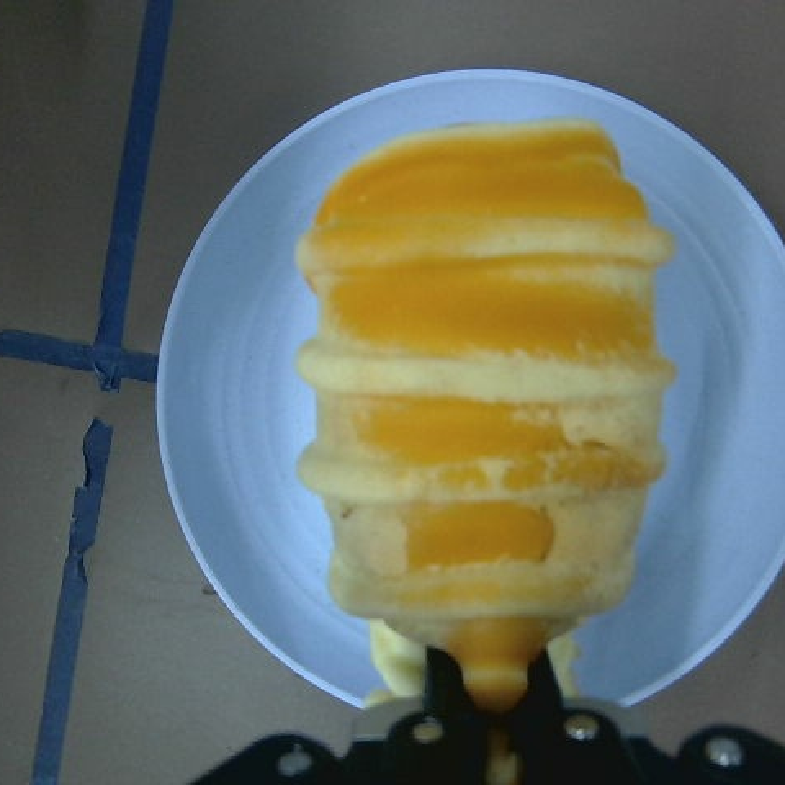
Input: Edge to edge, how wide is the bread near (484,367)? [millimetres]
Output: 64 mm.
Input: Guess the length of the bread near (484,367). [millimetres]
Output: 105 mm.
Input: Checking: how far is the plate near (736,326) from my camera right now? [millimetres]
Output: 232 mm.
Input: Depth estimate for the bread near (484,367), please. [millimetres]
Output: 129 mm.
